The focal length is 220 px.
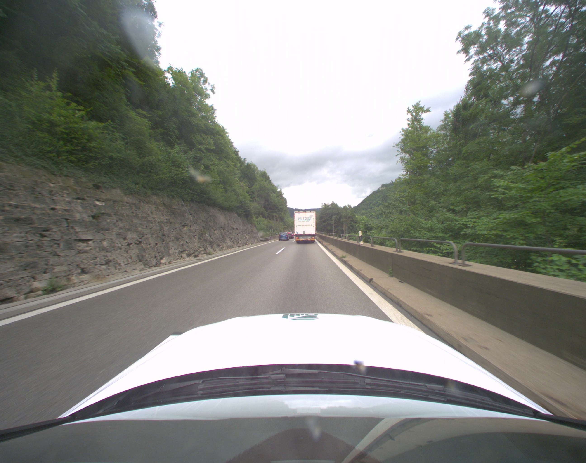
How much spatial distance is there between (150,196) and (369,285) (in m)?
11.5

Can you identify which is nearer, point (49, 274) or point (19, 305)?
point (19, 305)

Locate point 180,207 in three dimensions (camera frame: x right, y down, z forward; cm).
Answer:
(-743, -143, 1399)

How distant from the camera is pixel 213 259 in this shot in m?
12.5

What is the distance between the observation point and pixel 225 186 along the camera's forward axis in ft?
83.6

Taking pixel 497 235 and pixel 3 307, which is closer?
pixel 3 307

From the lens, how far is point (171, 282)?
268 inches

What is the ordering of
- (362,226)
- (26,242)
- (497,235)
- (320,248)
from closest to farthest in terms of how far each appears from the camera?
1. (26,242)
2. (497,235)
3. (320,248)
4. (362,226)

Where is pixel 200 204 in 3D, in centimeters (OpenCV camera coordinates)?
(-755, -197, 1712)

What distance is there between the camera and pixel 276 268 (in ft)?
29.8

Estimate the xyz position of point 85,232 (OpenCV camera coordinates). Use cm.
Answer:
(-702, 9, 728)

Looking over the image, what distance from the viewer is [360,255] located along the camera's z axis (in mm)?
10102

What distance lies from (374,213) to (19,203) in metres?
26.6

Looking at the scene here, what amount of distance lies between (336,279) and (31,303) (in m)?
7.52

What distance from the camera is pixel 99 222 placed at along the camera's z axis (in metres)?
7.98

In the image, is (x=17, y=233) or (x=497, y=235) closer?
(x=17, y=233)

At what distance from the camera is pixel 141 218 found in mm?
10094

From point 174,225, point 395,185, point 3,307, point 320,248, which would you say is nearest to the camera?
point 3,307

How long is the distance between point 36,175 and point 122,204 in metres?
2.86

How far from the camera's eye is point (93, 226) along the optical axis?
25.2ft

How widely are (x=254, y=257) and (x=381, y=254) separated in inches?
308

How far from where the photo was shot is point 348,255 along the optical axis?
12.3 metres

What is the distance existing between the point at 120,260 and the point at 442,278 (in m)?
10.1
